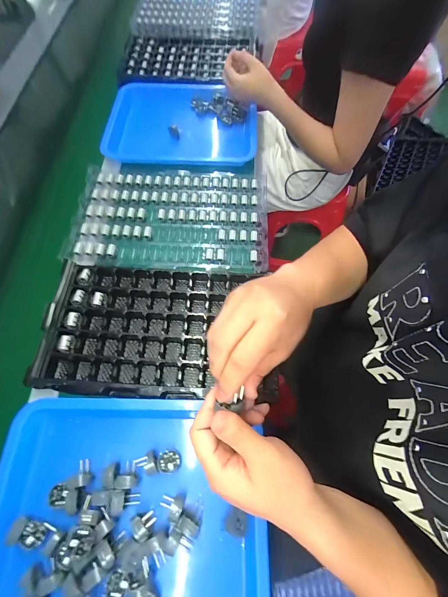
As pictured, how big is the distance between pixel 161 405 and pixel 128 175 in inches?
18.08

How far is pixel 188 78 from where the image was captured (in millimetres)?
675

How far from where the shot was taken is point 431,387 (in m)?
0.24

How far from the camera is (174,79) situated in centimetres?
67.2

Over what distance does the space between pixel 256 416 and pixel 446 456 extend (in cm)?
15.0

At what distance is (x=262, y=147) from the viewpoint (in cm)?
95.3

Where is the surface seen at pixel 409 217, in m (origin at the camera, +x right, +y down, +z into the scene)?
(0.201, -0.088, 0.289)

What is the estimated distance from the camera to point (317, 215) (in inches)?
37.31

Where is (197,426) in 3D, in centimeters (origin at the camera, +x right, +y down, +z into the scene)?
(-2.4, 11.7, 24.2)

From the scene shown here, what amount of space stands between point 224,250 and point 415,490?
395mm

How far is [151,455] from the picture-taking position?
35.4 centimetres

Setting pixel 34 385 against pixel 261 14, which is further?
pixel 261 14

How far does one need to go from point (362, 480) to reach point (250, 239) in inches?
15.24

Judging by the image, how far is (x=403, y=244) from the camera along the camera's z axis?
293 mm

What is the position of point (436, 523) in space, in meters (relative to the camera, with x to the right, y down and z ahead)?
(0.166, 0.176, 0.209)

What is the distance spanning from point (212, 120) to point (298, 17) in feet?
4.02

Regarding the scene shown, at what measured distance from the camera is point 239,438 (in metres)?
0.22

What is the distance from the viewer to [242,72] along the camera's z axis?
560mm

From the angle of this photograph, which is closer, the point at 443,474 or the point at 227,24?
the point at 443,474

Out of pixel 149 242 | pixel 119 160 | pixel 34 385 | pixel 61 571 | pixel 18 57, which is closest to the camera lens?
pixel 61 571

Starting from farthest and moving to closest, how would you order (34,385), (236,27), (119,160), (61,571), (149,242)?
(236,27) → (119,160) → (149,242) → (34,385) → (61,571)

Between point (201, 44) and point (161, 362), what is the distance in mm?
896

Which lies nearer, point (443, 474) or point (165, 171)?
point (443, 474)
